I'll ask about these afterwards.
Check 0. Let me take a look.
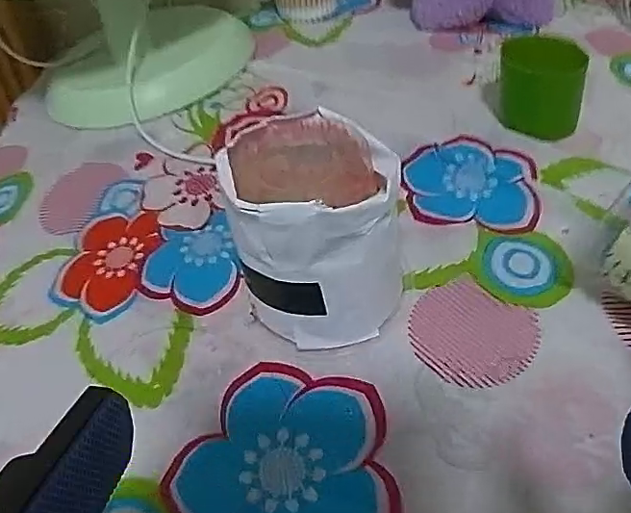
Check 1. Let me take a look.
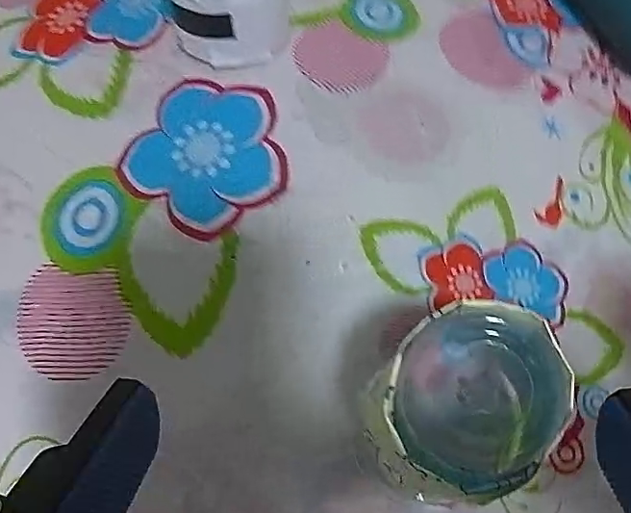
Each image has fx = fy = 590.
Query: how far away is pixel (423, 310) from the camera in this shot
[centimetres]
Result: 25.8 centimetres.
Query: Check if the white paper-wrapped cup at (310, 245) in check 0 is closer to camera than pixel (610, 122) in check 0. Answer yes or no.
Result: Yes.
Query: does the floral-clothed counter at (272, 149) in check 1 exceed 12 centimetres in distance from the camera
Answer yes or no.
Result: Yes.
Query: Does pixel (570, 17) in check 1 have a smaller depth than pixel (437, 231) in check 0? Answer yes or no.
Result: No.
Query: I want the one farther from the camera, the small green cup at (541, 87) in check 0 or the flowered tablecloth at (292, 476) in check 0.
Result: The small green cup.
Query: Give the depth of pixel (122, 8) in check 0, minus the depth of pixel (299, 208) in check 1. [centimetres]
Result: 11.7 centimetres.
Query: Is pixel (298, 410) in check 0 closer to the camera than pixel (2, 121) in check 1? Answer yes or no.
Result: Yes.
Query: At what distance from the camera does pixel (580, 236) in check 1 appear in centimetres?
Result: 27.3 centimetres.
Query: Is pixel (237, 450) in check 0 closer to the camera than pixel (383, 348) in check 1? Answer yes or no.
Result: Yes.
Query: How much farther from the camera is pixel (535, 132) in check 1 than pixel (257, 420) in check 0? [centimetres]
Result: 7.8 centimetres.
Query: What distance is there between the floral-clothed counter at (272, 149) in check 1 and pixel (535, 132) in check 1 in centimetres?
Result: 14.1 centimetres.
